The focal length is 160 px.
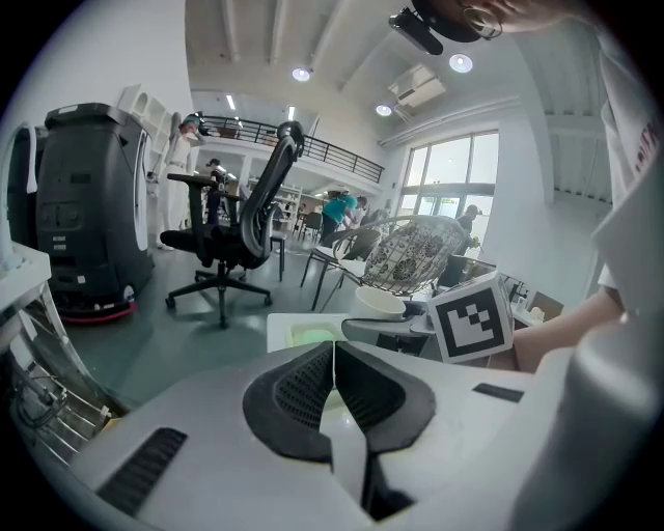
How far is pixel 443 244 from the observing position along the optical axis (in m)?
0.444

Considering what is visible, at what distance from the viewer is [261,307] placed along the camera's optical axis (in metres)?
0.994

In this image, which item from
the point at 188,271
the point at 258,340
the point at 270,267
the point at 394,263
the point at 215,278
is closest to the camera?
the point at 394,263

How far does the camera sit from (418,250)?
0.443m

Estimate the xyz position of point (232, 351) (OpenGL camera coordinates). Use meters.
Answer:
(-0.469, -0.412, -0.610)

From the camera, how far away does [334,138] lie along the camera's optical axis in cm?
487.8

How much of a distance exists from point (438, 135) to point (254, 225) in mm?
6068

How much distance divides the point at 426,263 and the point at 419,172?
592.6 cm

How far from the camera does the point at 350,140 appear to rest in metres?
4.996

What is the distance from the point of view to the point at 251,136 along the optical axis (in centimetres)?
394.9

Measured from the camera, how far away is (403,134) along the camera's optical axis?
4.354 metres

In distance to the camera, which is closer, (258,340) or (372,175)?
(258,340)

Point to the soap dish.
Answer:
(312, 335)

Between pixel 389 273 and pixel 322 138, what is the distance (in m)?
6.365

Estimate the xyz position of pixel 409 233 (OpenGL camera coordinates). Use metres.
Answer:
(0.218, 0.086, -0.411)

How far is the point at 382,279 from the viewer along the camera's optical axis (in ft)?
1.676

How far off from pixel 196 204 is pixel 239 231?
22.6 cm
